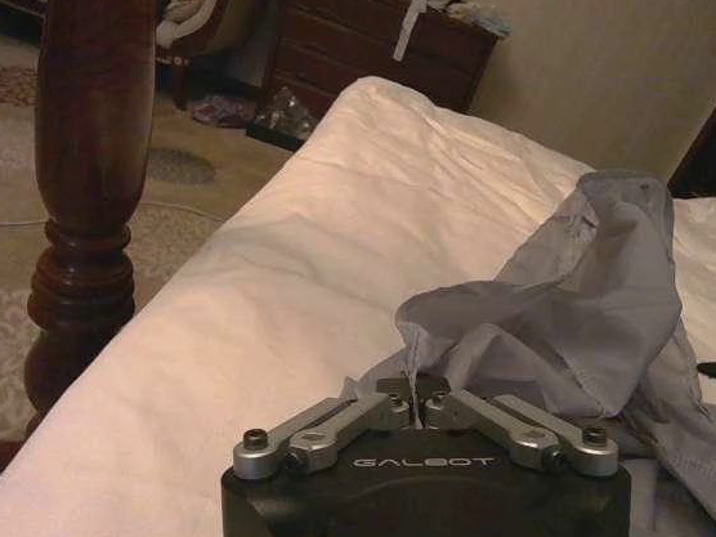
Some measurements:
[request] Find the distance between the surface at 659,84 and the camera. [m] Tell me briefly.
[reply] From where the picture was taken, the surface at 659,84 is about 3.214 m away.
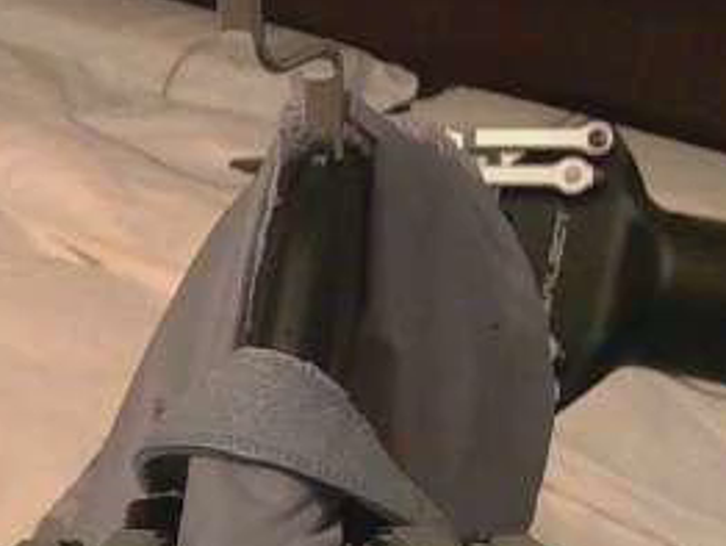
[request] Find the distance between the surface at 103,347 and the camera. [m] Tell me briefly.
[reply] From where the picture was taken, the surface at 103,347 is about 0.863 m away.
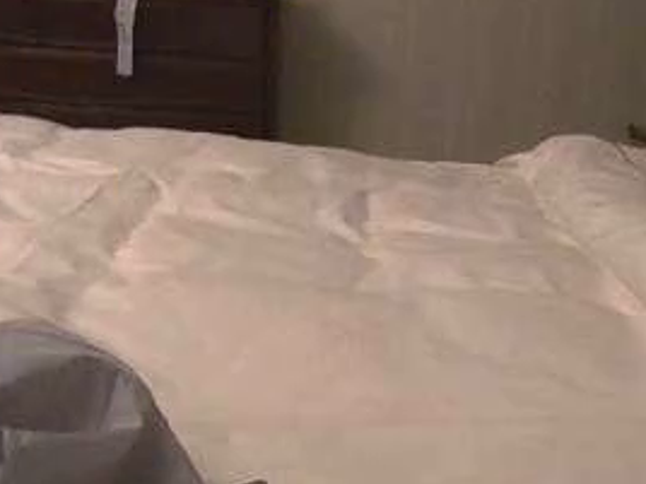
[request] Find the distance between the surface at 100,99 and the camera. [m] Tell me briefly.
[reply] From where the picture was taken, the surface at 100,99 is about 3.305 m away.
